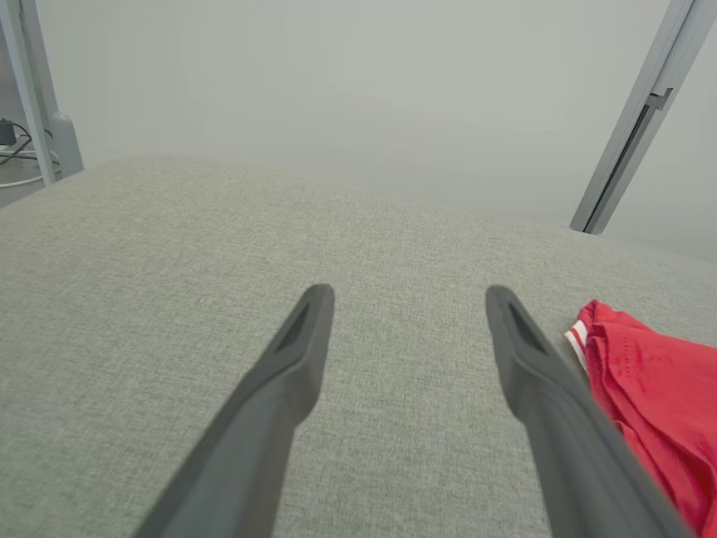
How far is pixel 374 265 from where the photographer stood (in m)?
0.304

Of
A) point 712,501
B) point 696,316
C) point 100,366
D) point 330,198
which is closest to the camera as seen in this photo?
point 712,501

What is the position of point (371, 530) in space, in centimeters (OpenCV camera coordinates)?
(0.5, 10.3, 16.0)

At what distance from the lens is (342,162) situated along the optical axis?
0.754 meters

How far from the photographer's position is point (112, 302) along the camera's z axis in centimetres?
25.2

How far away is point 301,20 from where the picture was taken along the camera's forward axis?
0.640m

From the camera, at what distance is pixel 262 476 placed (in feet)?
0.212

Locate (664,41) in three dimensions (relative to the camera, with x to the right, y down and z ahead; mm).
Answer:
(442, -335, 519)

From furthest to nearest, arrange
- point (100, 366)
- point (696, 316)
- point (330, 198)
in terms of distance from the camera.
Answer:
point (330, 198) > point (696, 316) > point (100, 366)

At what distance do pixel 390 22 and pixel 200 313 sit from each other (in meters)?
0.554

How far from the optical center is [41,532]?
0.156 m

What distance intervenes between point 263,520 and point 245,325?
7.27 inches

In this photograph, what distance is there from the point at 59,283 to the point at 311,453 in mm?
189

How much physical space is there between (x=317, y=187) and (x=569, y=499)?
40.5cm

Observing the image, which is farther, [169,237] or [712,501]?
[169,237]

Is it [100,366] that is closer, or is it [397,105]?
[100,366]

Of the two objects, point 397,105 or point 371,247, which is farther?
point 397,105

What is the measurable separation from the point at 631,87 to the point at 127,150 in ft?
3.007

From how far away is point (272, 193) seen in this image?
1.325 ft

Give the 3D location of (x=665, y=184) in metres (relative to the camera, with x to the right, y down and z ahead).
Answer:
(0.527, -0.147, 0.622)

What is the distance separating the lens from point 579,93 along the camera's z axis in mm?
588

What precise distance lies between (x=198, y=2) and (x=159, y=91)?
17.7 cm

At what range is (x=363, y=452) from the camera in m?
0.185
